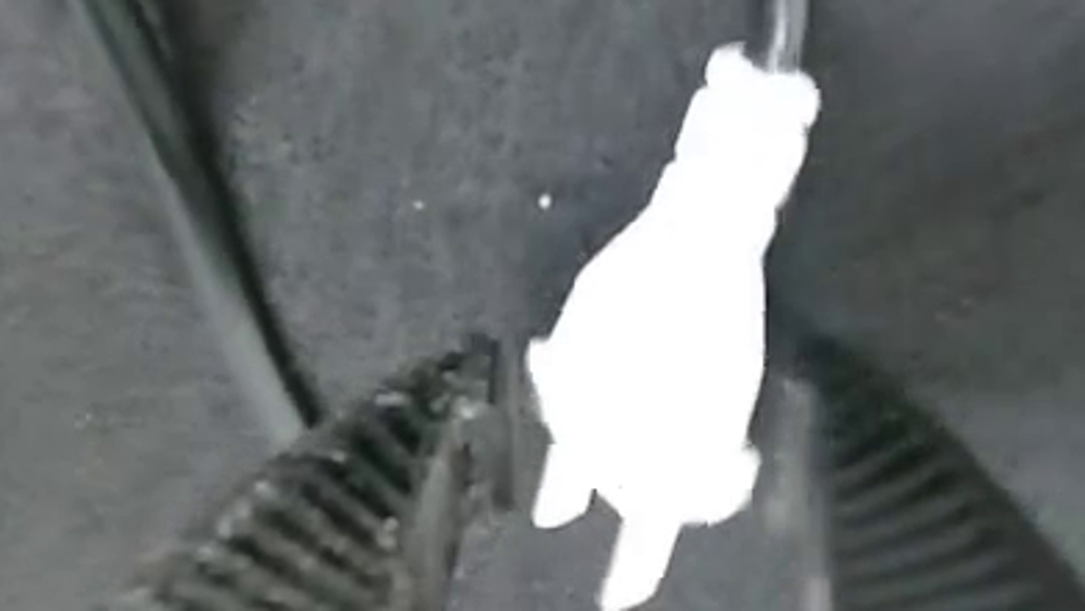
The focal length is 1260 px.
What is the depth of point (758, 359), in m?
0.12
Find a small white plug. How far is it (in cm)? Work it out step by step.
Pixel: (647, 373)
Edges: (560, 311), (763, 345)
Apparent span = √((763 - 560)² + (345 - 311)²) = 206 px
Physical span ≈ 1.9 cm
Distance = focal length · physical span / apparent span = 1260 · 1.9 / 206 = 11.6 cm
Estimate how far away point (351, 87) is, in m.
0.11
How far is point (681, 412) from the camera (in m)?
0.12
